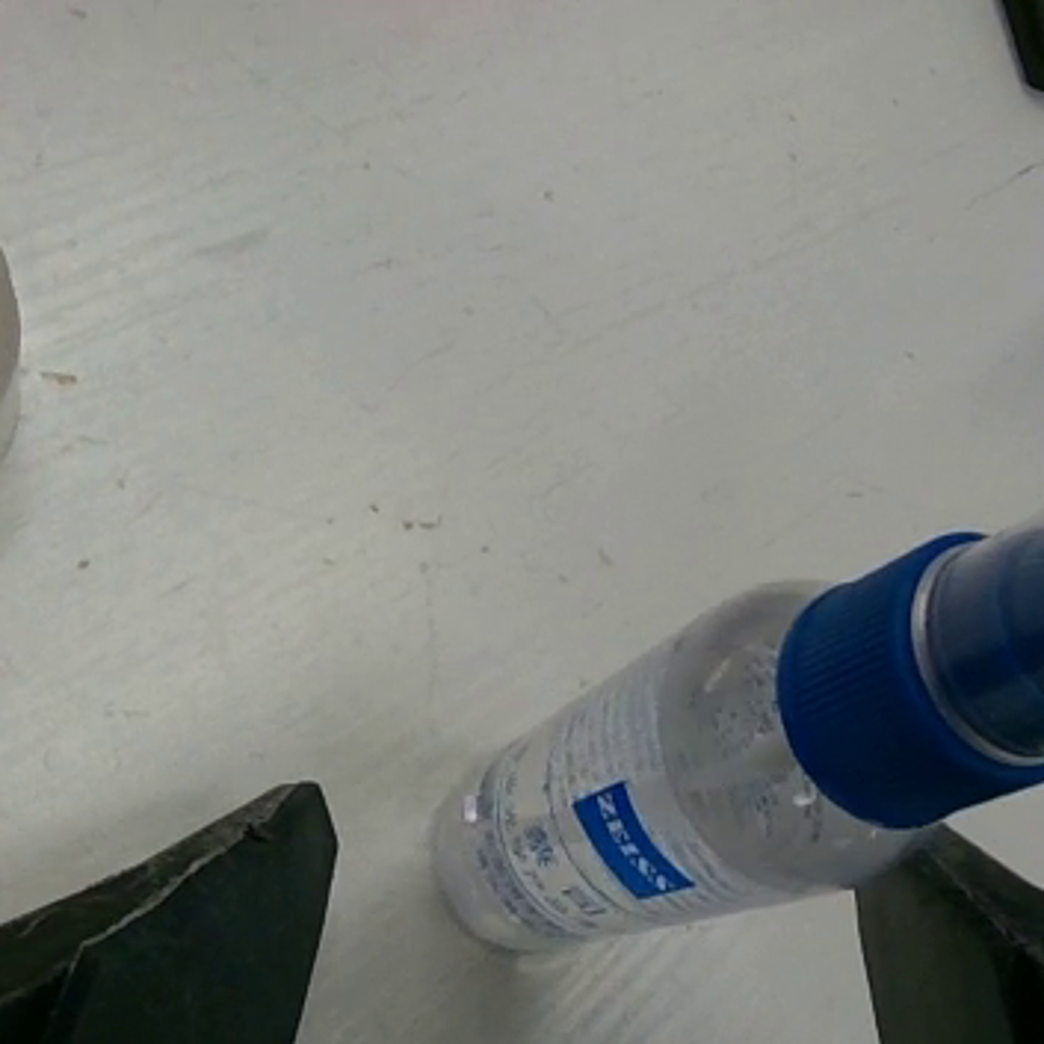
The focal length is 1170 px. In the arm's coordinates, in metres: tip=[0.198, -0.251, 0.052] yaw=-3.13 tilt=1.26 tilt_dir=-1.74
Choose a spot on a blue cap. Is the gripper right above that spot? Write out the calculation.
Blue cap: pixel (870, 734)
Where the gripper would land: (586, 819)
Offset right in the picture ≈ -0.004 m
Offset up in the picture ≈ -0.006 m (as if seen from straight overhead; perspective puts the point's pixel above the landing spot)
Picture right, in the arm's axes = (cos(yaw), sin(yaw)) = (cos(-3.13), sin(-3.13)) = (-1.000, -0.012)
Picture up, in the arm's axes = (-sin(yaw), cos(yaw)) = (0.012, -1.000)
Move = offset right × picture right + offset up × picture up = -0.004 × (-1.000, -0.012) + (-0.006) × (0.012, -1.000) = (0.004, 0.006) m
Target = tip + move = (0.198, -0.251) + (0.004, 0.006) = (0.202, -0.245) m
Distance to move = √(0.004² + 0.006²) = 0.007 m
Lined up (within 0.02 m)? 0.007 < 0.02, so yes
